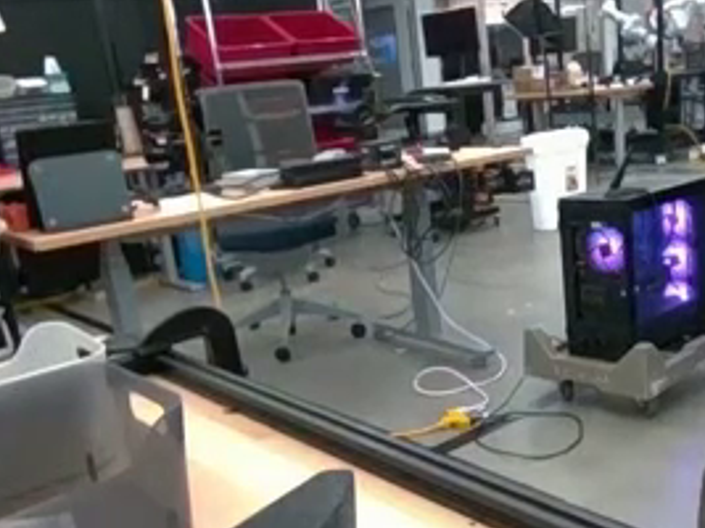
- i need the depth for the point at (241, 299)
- It's 404.9cm away.
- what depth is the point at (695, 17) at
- About 450.0cm from the camera.
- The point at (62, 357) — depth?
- About 69.2cm from the camera.
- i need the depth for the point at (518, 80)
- Somewhere near 440.9cm.
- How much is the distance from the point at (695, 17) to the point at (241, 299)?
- Close to 279.0cm.
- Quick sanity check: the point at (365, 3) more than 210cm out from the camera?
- yes
